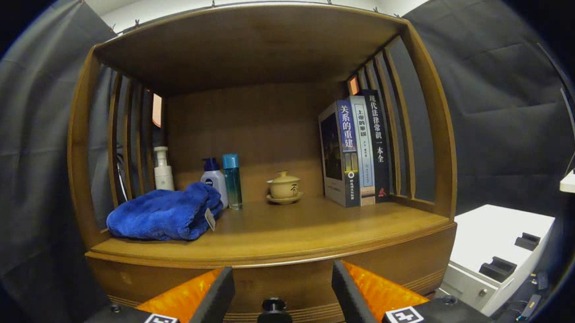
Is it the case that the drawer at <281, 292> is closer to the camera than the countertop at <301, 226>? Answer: Yes.
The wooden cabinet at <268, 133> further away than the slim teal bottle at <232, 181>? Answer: Yes.
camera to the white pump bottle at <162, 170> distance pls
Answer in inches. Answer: Around 18.8 in.
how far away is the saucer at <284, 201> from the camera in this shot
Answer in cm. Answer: Around 51.9 cm.
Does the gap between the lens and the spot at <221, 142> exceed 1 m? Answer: No.
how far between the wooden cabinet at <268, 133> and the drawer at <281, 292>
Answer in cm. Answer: Around 48.6 cm.
